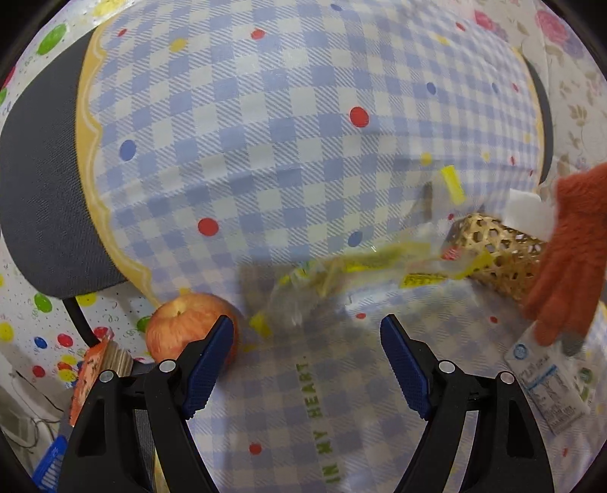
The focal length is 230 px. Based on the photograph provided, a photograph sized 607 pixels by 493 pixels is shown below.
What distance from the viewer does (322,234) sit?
0.578 feet

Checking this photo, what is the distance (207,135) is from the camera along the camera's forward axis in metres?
0.12

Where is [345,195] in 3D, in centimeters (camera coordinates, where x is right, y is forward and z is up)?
(2.9, 16.3, 4.5)

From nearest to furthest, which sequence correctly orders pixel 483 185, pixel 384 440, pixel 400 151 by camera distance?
1. pixel 384 440
2. pixel 400 151
3. pixel 483 185

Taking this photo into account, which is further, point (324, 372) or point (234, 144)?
point (324, 372)

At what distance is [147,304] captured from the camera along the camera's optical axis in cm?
29.3

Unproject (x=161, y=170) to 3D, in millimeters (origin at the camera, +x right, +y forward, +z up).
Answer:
(-94, 124, 57)

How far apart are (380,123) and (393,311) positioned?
16.6 cm

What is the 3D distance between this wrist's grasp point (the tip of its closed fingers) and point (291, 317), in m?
0.09

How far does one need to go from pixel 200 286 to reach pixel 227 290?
0.02 m

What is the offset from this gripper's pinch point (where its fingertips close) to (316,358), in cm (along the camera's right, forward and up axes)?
(1.0, 4.8, -4.7)

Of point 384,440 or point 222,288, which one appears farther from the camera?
point 222,288

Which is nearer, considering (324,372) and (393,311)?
(324,372)

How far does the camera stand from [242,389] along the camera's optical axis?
0.16 metres

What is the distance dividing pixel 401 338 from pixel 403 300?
0.463 feet

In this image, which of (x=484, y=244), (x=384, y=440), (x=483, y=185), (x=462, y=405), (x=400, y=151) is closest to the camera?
(x=462, y=405)

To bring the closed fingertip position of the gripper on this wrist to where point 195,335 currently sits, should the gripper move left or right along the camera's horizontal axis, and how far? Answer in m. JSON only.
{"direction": "left", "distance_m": 0.080}

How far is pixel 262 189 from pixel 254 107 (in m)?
0.05

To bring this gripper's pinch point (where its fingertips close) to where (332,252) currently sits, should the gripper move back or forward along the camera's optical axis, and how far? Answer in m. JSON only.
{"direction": "forward", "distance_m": 0.059}

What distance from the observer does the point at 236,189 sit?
0.14 metres

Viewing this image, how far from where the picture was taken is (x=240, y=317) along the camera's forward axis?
8.20 inches

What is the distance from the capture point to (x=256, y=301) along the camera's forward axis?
204 millimetres

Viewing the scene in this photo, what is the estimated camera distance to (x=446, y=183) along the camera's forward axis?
187 mm

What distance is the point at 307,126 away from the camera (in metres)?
0.13

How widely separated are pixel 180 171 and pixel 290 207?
78 mm

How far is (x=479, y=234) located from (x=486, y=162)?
9.1 cm

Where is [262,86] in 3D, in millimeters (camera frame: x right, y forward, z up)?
(-26, 114, 105)
